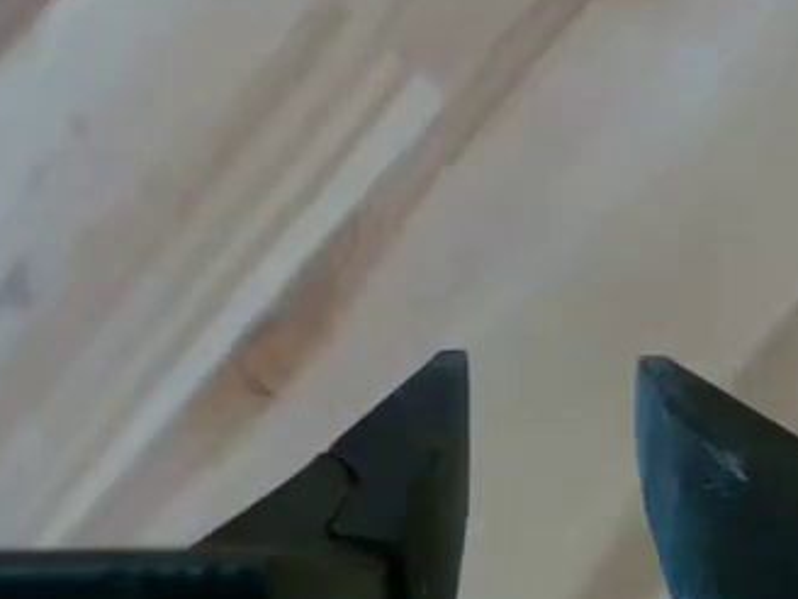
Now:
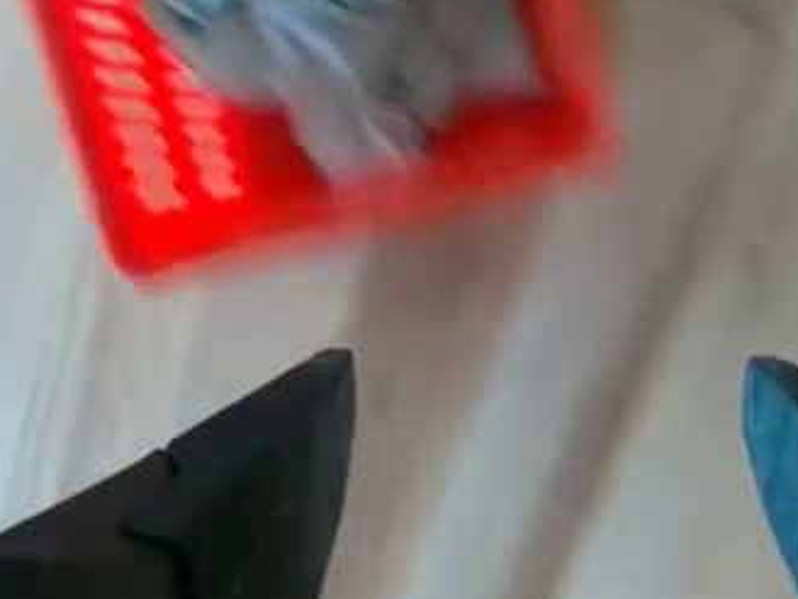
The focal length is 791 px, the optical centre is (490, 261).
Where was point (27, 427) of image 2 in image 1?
out of view
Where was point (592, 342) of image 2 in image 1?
out of view
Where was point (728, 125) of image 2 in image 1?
out of view
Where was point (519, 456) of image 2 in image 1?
out of view
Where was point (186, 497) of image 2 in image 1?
on the gripper
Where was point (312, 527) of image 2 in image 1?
on the gripper
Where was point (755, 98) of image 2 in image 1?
out of view
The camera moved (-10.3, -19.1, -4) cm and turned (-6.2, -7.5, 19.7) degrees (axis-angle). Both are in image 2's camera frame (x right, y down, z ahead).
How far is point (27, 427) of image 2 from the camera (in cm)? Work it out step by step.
In image 1: out of view, so can't triangulate
Depth by eye ≈ 23.7 cm
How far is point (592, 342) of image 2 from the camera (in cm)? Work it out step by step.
In image 1: out of view, so can't triangulate
Depth by eye ≈ 21.6 cm
